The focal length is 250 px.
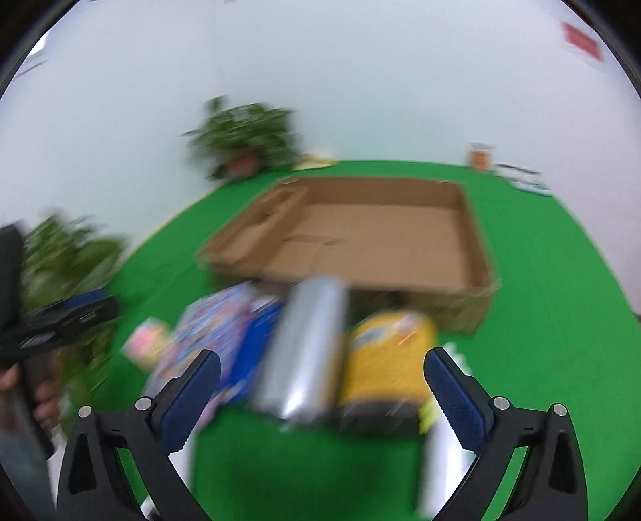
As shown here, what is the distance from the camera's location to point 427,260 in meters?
0.41

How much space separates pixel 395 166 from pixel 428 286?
0.68 meters

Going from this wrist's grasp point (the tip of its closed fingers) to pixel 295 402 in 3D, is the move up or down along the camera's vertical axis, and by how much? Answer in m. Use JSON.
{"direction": "down", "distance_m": 0.070}

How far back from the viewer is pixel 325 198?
2.041 feet

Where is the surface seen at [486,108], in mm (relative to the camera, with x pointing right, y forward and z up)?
(552, 525, 548)

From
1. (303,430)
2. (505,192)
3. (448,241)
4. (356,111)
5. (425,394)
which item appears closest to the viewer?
(425,394)

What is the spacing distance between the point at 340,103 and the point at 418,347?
864 millimetres

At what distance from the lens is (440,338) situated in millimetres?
296

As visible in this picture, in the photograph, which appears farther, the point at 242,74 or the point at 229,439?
the point at 242,74

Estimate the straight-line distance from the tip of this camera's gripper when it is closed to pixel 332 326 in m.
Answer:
0.12

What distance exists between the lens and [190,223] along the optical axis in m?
0.76

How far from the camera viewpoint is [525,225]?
438 millimetres

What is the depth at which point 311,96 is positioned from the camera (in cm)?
74.5

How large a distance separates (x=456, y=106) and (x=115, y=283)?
1.26 metres

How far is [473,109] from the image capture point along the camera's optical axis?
1.812ft

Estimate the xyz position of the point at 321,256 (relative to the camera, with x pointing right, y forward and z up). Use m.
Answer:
(0.005, 0.469, 0.034)

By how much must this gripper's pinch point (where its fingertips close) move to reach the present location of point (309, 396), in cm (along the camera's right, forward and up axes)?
(-1.0, 6.0, -6.6)

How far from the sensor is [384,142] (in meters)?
0.78

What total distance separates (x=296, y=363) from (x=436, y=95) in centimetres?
86.4

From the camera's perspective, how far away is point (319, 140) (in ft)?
2.85

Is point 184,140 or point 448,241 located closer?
point 448,241

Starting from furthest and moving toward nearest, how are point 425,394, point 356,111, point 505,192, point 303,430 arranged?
1. point 356,111
2. point 505,192
3. point 303,430
4. point 425,394

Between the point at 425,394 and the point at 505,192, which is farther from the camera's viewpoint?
the point at 505,192

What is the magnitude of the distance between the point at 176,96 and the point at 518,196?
1.26 metres

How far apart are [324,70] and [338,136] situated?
0.27 metres

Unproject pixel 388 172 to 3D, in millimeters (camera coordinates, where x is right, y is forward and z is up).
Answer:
(230, 747, 338)

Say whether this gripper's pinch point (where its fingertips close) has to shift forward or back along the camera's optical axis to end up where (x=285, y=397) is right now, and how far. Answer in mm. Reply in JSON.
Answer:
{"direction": "forward", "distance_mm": 59}
